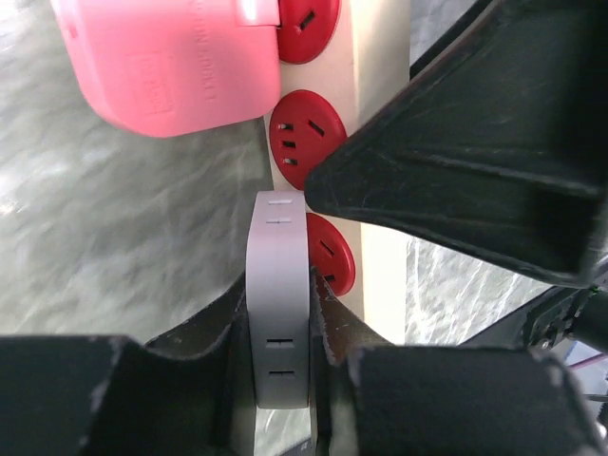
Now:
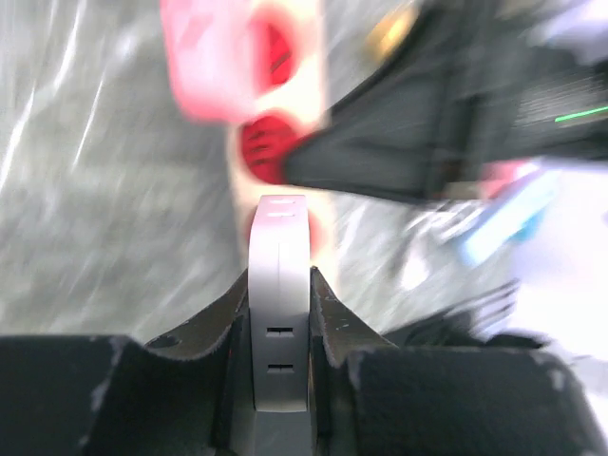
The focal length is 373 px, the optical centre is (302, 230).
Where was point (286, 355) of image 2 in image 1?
moved
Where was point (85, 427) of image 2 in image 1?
on the gripper
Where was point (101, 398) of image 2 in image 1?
on the gripper
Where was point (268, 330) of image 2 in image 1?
moved
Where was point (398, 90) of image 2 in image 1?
moved
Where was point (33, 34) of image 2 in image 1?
out of view
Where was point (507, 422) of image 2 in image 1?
on the gripper
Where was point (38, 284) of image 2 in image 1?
out of view
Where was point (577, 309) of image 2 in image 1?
out of view
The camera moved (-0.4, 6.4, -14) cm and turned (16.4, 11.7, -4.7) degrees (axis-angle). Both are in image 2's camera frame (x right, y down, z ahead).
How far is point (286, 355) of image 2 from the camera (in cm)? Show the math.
Same point in image 1: it moved, so can't triangulate
Estimated depth ≈ 10.1 cm
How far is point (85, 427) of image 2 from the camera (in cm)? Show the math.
Same point in image 1: it moves with the camera, so can't triangulate
Estimated depth ≈ 3.0 cm
